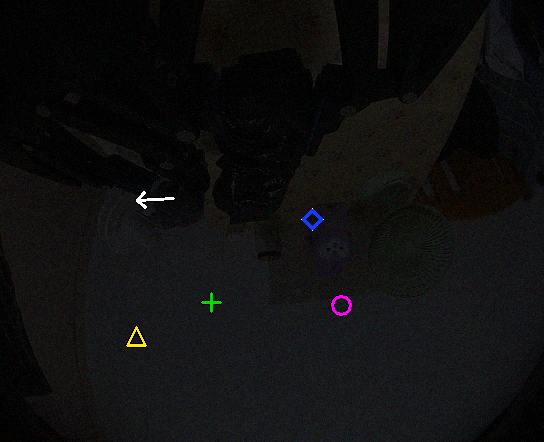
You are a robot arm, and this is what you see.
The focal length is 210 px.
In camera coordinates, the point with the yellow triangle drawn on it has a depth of 640mm.
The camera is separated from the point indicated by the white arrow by 700mm.
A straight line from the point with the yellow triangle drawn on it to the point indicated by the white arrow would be 595mm long.
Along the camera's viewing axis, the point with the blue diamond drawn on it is 630mm out.
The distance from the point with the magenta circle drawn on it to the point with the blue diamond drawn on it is 294mm.
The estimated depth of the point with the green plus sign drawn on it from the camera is 670mm.
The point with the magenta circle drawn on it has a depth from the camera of 580mm.
